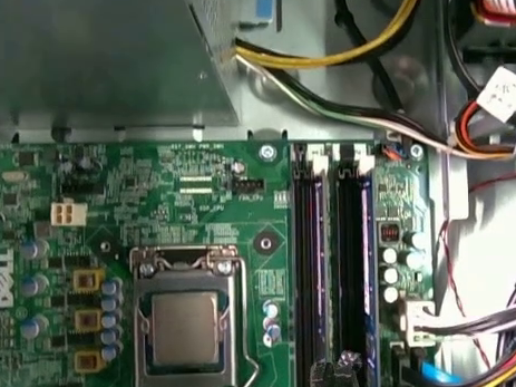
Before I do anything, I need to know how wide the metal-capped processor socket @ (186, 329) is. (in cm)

3.0 centimetres

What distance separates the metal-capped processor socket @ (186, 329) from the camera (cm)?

20.2 centimetres

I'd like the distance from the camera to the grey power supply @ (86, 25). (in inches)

4.2 inches

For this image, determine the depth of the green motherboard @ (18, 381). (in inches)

8.0 inches

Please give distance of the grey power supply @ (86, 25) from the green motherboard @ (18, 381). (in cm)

17.6 centimetres

